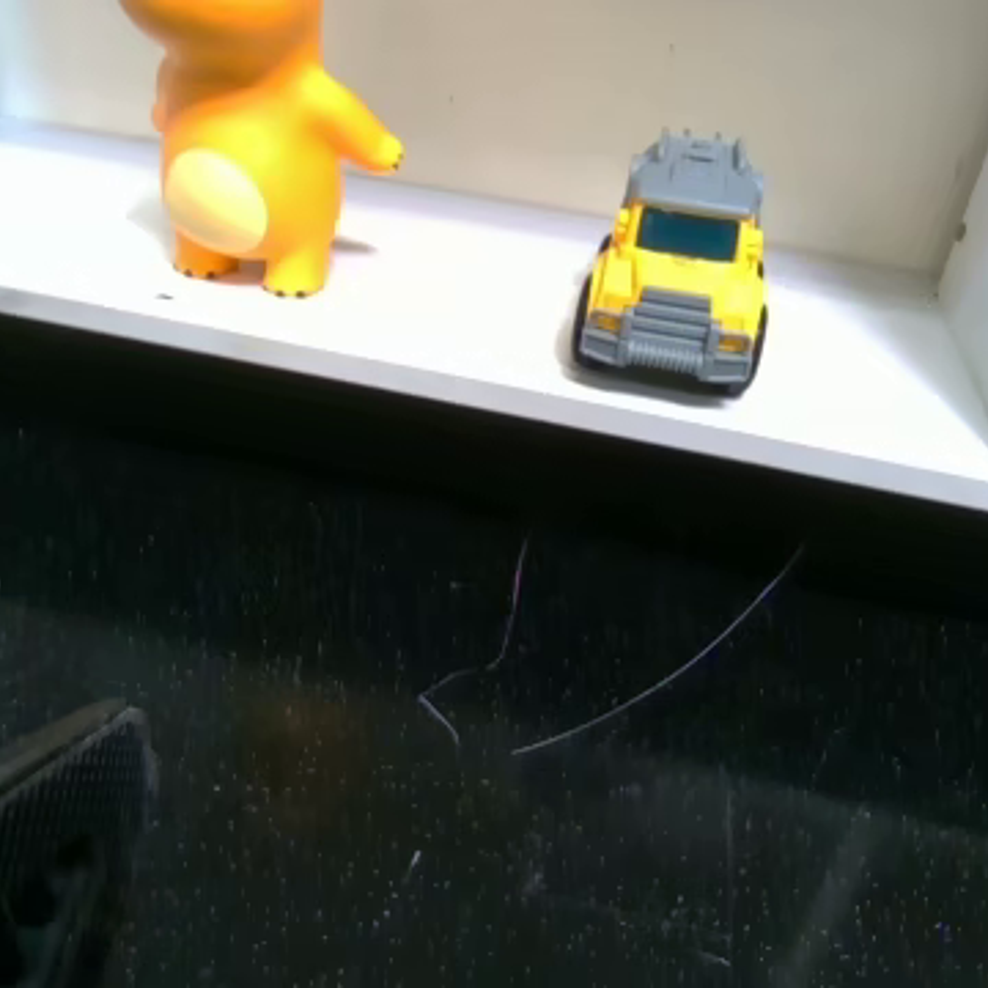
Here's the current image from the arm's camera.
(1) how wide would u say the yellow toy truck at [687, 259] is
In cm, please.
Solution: 5.4 centimetres
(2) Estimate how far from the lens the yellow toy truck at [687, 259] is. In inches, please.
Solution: 11.3 inches
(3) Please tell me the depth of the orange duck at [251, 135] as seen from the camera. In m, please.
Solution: 0.304 metres
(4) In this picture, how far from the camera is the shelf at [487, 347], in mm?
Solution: 324 millimetres
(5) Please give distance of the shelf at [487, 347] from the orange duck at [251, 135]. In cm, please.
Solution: 10.8 centimetres
